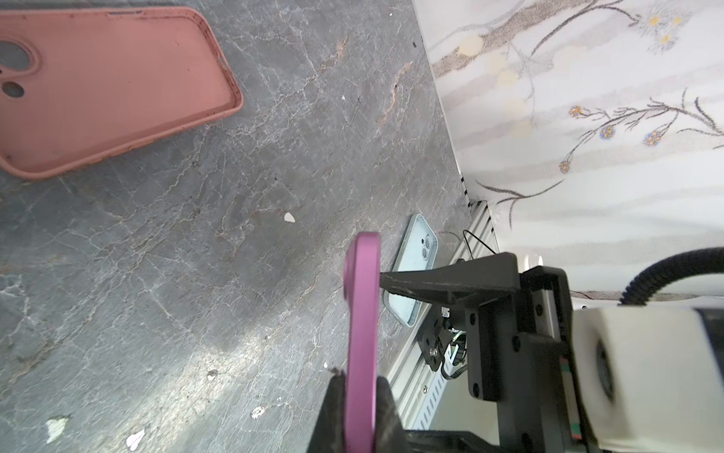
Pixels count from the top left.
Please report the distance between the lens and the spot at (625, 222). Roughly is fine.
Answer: 23 inches
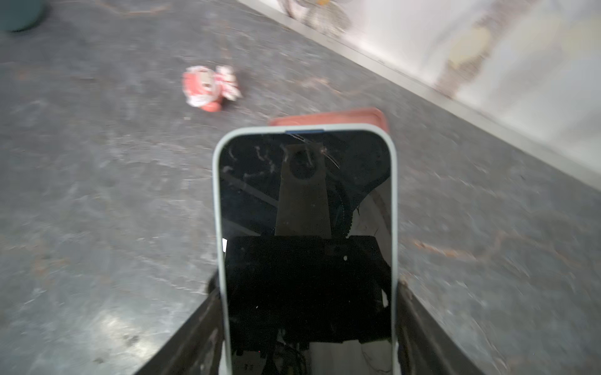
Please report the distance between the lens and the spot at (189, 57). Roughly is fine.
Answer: 12 inches
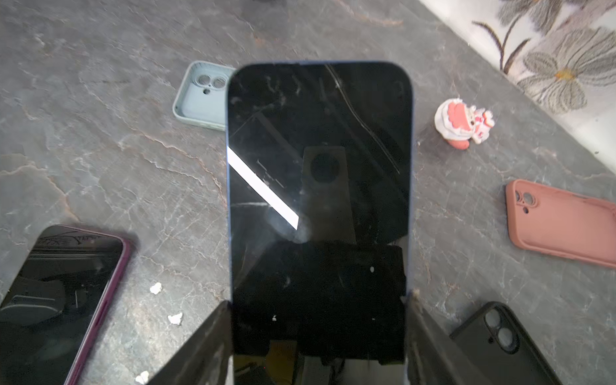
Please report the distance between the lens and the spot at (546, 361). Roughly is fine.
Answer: 8 inches
